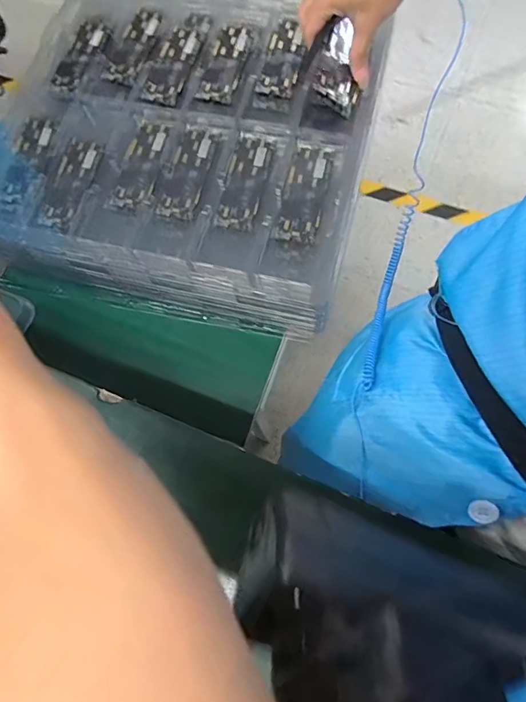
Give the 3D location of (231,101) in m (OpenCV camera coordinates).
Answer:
(-0.038, -0.303, 0.528)

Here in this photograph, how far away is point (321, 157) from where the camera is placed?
1.633 ft

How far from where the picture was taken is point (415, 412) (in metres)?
0.344

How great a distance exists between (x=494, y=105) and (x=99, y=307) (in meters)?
1.169

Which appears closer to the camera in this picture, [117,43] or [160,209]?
[160,209]

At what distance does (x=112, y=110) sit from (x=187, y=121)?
99 mm

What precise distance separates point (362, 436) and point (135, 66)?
53.0 cm

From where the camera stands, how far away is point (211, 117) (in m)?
0.512

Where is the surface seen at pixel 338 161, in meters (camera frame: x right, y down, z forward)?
(0.086, -0.216, 0.496)

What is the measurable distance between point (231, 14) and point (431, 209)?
2.323 ft

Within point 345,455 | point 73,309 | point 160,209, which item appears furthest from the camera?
point 73,309

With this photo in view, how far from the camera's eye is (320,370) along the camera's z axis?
1045mm

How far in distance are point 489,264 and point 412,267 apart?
784mm

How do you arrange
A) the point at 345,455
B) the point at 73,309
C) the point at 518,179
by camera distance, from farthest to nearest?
the point at 518,179
the point at 73,309
the point at 345,455

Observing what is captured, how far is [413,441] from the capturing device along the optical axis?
33.7 centimetres

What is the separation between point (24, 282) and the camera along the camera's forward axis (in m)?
0.570

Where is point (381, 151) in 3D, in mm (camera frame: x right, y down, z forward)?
(305, -512, 1117)

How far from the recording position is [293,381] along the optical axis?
102.6 cm

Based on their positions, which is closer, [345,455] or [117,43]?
[345,455]

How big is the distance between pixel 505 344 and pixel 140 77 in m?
0.525

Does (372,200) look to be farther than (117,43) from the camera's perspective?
Yes

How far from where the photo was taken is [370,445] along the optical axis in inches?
14.15

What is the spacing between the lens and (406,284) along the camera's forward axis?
104.6 cm
